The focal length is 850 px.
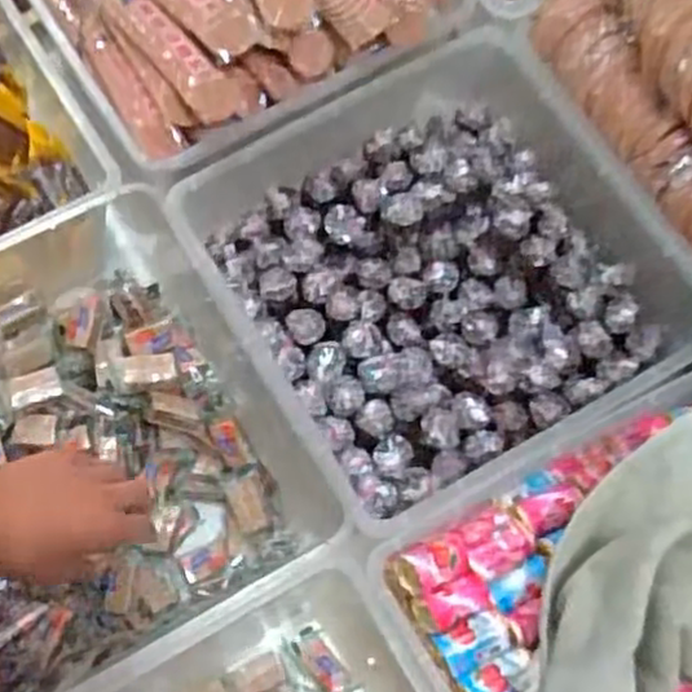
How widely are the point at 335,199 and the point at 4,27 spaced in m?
0.356

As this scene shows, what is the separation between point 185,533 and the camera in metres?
0.631

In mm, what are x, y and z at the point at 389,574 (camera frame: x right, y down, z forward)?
(26, 143, 519)

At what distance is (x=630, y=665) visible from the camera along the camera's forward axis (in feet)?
1.437

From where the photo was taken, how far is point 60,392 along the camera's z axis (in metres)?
0.600

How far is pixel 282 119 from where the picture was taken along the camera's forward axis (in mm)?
644

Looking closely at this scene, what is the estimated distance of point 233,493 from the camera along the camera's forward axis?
61.8cm

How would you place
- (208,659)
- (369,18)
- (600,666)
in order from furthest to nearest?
(369,18) → (208,659) → (600,666)

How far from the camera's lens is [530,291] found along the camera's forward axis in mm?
655

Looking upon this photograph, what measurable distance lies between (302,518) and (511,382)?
0.597 ft

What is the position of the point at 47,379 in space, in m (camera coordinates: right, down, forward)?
(-0.218, 0.025, 0.598)

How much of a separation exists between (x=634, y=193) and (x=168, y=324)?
33.8 centimetres

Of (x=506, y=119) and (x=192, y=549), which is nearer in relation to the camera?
(x=192, y=549)

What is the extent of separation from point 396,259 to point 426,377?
9.8cm

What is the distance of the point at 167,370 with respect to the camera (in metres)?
0.619

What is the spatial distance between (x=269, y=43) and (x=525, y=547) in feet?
1.274

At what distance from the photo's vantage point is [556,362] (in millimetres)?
616

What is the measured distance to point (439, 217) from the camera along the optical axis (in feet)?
2.227

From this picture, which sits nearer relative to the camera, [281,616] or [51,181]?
[281,616]

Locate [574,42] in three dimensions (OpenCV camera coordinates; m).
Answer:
(0.156, -0.208, 0.646)

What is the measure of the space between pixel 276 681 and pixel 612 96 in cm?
47.3

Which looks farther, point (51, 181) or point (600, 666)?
point (51, 181)

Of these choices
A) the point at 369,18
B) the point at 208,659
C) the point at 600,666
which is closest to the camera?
the point at 600,666
